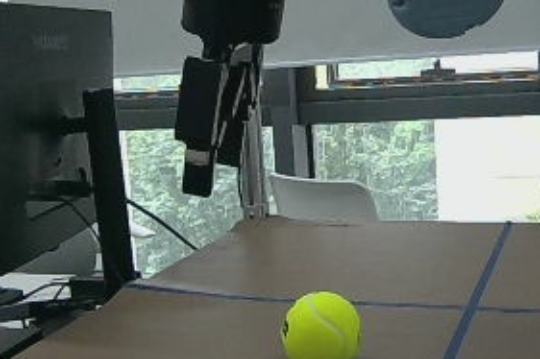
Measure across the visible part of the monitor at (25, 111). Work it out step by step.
True size ≈ 31.6 cm
Opposite edges: (22, 5), (31, 262)
Size in the image = √((31 - 22)² + (262 - 5)²) = 257 px
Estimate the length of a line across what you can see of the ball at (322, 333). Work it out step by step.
True size ≈ 6.6 cm
Opposite edges: (281, 333), (360, 333)
Size in the image = 360 - 281 = 79 px
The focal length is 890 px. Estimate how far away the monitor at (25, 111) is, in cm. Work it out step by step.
Depth = focal length · true size / size in the image = 890 · 31.6 / 257 = 109.4 cm
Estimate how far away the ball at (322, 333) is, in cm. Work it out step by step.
Depth = focal length · true size / size in the image = 890 · 6.6 / 79 = 74.4 cm
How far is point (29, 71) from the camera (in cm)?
110.0
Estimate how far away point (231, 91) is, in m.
0.649
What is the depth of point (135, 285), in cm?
105.0
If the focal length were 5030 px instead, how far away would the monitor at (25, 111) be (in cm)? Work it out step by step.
Depth = focal length · true size / size in the image = 5030 · 31.6 / 257 = 618.5 cm
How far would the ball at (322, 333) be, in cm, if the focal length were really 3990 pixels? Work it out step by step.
Depth = focal length · true size / size in the image = 3990 · 6.6 / 79 = 333.3 cm
